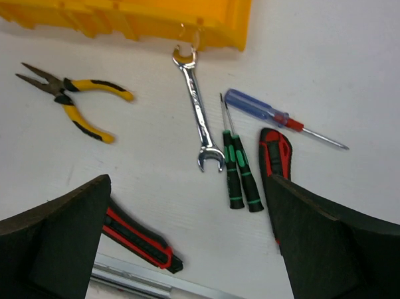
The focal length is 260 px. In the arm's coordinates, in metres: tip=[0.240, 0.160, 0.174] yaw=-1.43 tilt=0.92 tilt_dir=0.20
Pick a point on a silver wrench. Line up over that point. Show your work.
Silver wrench: at (197, 116)
Where the gripper would land: (200, 171)
Error right in the image ≈ -0.002 m
Error up in the image ≈ 0.070 m
Image right, in the arm's axes = (cos(yaw), sin(yaw)) = (cos(-1.43), sin(-1.43)) = (0.140, -0.990)
Image up, in the arm's axes = (-sin(yaw), cos(yaw)) = (0.990, 0.140)
Move = error right · image right + error up · image up = -0.002 · (0.140, -0.990) + 0.070 · (0.990, 0.140) = (0.069, 0.012) m
Goal = tip + move = (0.240, 0.160) + (0.069, 0.012) = (0.309, 0.172) m
Length of the move = √(0.069² + 0.012²) = 0.070 m
Lined up before the move (within 0.02 m)? 0.070 ≥ 0.02, so no
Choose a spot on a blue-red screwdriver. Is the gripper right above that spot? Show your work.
Blue-red screwdriver: at (273, 116)
Where the gripper would land: (200, 171)
Error right in the image ≈ 0.091 m
Error up in the image ≈ 0.066 m
Image right, in the arm's axes = (cos(yaw), sin(yaw)) = (cos(-1.43), sin(-1.43)) = (0.140, -0.990)
Image up, in the arm's axes = (-sin(yaw), cos(yaw)) = (0.990, 0.140)
Move = error right · image right + error up · image up = 0.091 · (0.140, -0.990) + 0.066 · (0.990, 0.140) = (0.078, -0.081) m
Goal = tip + move = (0.240, 0.160) + (0.078, -0.081) = (0.318, 0.079) m
Length of the move = √(0.078² + (-0.081)²) = 0.112 m
Lined up (within 0.02 m)? 0.112 ≥ 0.02, so no
